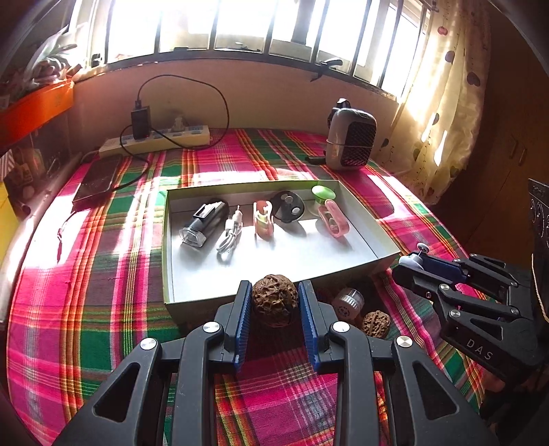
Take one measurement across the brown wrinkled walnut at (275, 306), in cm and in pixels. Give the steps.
Physical size ≈ 3.0 cm
Edges: (275, 274), (275, 327)
Apparent size = 327 − 274 = 53 px
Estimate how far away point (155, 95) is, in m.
0.376
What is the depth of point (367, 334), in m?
0.159
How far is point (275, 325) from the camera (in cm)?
11.1
